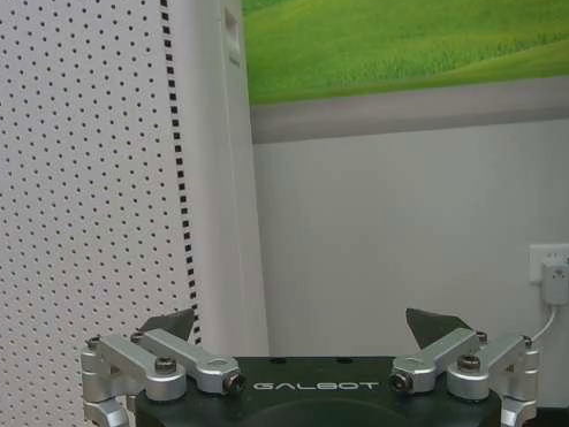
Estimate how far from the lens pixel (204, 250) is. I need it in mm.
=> 524 millimeters, roughly.
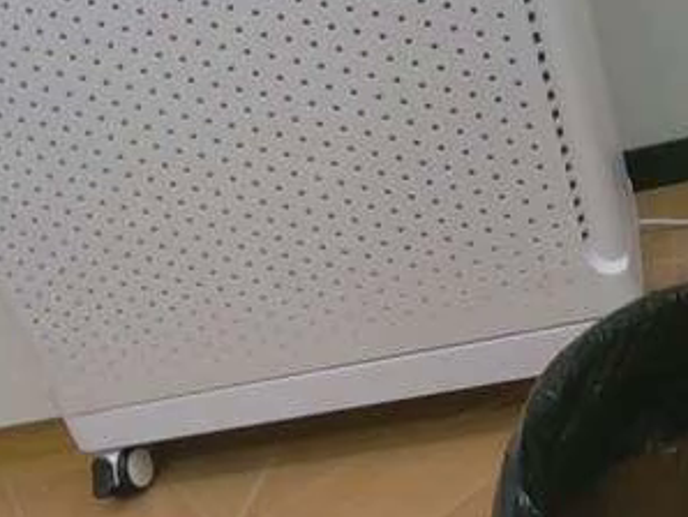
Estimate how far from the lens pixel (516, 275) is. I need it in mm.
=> 722 millimeters, roughly.
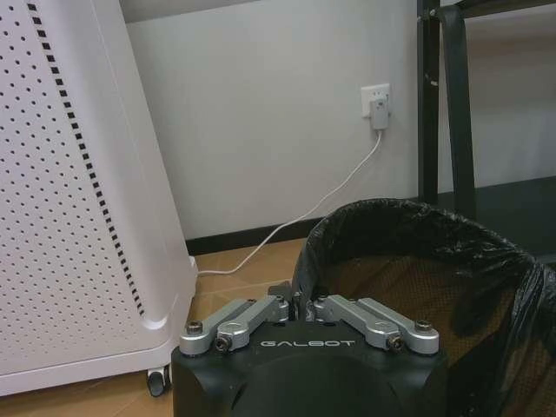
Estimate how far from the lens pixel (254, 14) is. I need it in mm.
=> 891 millimeters, roughly.
